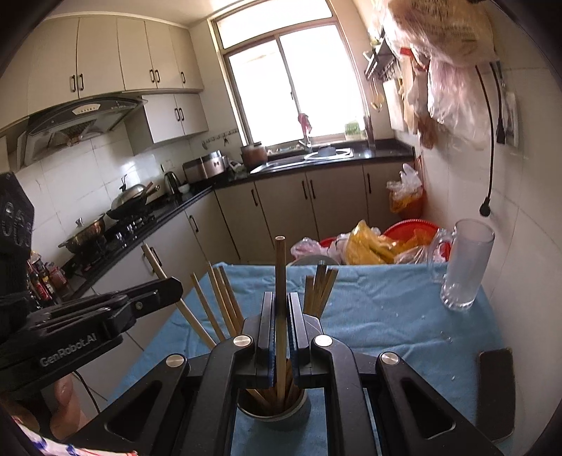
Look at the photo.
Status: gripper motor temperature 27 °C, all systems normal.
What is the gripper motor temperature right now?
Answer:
The gripper motor temperature is 27 °C.
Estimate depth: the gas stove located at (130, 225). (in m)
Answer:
1.1 meters
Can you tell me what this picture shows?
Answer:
It shows a kitchen with a blue-covered table holding a container of wooden sticks or utensils, a glass mug and a dark flat object, with black gripper parts in the foreground and cabinets, a stove and a window behind.
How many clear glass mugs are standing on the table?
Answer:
There is one clear glass mug on the table.
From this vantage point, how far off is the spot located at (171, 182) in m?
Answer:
1.7 meters
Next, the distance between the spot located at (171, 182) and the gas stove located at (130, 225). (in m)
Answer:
0.7 meters
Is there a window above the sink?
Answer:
Yes, there is a bright window above the sink.
